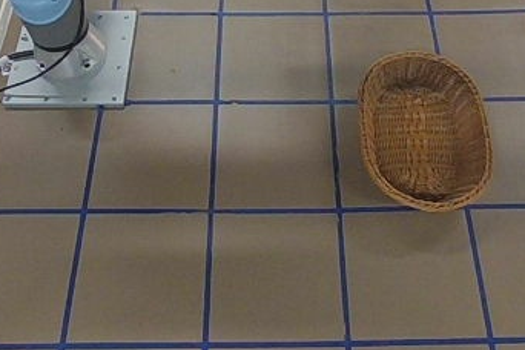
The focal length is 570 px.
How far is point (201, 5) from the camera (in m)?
1.314
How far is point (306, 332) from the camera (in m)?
0.956
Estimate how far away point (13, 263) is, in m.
1.017
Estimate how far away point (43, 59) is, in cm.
115.9
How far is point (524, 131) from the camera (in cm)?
114.5
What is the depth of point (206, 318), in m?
0.969
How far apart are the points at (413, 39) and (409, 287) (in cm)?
55.5
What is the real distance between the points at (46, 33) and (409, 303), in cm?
82.5
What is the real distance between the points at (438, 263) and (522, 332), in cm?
17.2
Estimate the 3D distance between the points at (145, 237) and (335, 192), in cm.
36.5
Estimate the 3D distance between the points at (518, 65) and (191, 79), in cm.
70.4
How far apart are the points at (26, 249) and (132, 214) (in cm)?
19.7
